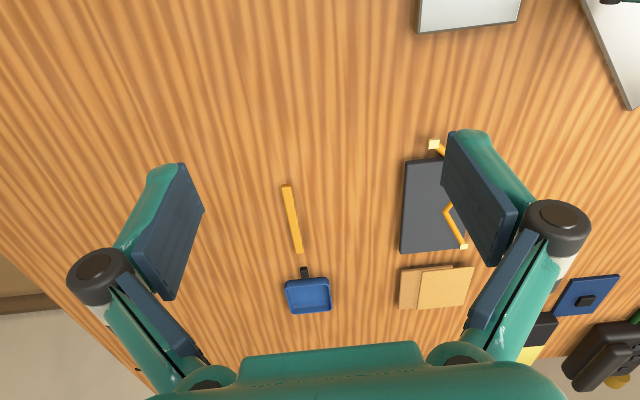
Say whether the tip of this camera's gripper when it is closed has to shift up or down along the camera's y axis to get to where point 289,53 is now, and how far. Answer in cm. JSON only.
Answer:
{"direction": "up", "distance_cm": 14.2}

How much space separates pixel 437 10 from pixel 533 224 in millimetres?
310

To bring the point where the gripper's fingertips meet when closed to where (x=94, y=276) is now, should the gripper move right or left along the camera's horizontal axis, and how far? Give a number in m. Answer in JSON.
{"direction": "left", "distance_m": 0.057}

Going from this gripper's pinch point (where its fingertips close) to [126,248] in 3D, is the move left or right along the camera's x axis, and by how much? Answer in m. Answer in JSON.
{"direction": "left", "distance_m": 0.055}

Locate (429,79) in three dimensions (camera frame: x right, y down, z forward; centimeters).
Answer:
(12.2, -13.5, 39.1)

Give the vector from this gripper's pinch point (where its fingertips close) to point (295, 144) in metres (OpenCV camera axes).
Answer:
(-0.030, -0.058, 0.301)

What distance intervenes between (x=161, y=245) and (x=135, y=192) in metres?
0.420

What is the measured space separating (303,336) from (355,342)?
0.123 m

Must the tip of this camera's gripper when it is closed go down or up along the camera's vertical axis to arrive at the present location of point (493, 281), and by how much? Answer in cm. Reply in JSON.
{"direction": "down", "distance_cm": 2.9}

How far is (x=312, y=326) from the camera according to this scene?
0.732 meters

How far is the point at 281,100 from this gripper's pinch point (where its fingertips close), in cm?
28.5

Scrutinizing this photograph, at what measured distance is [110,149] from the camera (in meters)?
0.428

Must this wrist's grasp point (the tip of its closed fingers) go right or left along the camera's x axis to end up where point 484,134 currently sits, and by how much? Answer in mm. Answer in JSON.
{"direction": "right", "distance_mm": 58}

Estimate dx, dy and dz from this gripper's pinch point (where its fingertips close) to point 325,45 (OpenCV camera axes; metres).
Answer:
(0.006, -0.149, 0.225)

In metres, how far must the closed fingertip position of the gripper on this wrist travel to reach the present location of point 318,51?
0.270

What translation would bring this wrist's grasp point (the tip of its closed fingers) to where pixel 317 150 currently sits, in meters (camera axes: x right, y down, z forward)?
(-0.002, -0.052, 0.309)

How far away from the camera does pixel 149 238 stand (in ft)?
0.330

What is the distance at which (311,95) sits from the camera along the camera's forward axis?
396 mm

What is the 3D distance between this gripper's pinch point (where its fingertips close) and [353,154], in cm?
32.3

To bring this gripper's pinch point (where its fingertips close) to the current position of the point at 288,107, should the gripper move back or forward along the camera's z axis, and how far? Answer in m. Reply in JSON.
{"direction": "forward", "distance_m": 0.268}
